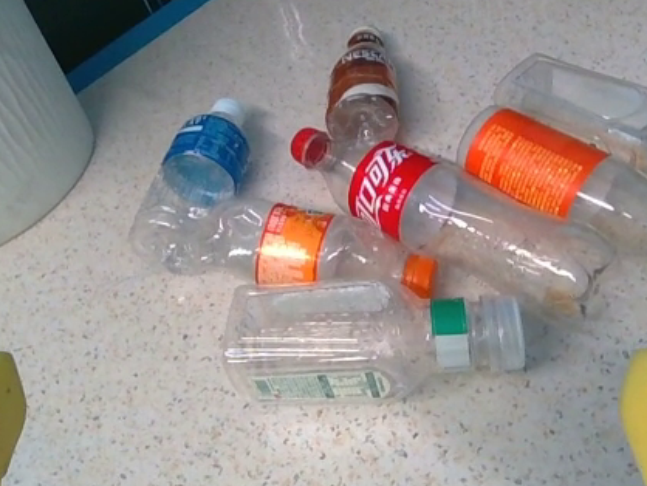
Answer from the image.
Operator: Sweeping the orange-label bottle seen at (527,158) farther from the brown bottle seen at (361,115): fingers go on which side of the orange-label bottle seen at (527,158), right or left, in the camera view? Answer in JSON.
Robot: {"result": "left"}
Operator: Of the orange-label bottle seen at (527,158) or the brown bottle seen at (361,115), which one would someone be wrong to call the one on the right in this photo? Answer in JSON.
Robot: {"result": "the brown bottle"}
